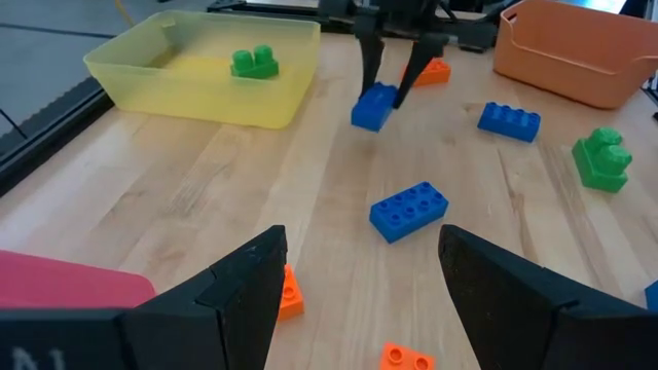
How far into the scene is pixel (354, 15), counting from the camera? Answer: ~344 millimetres
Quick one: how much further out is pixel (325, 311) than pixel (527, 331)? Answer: ~179 millimetres
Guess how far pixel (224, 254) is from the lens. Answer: ~278 millimetres
